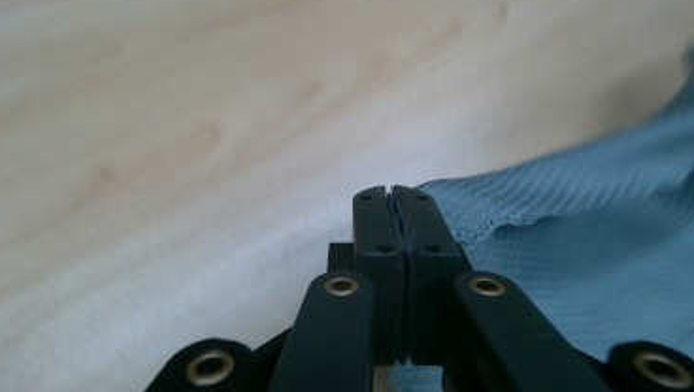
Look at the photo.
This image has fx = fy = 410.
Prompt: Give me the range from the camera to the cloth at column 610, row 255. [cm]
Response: About 14.3 centimeters from the camera.

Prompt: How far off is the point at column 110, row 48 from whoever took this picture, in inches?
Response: The camera is 7.3 inches from the point at column 110, row 48.

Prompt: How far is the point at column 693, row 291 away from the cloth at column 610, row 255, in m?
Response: Looks like 0.030 meters.

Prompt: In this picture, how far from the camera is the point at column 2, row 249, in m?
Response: It's about 0.135 meters away.

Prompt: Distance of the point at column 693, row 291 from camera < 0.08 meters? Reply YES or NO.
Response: NO.

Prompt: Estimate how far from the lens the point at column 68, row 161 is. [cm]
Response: Looks like 15.4 centimeters.

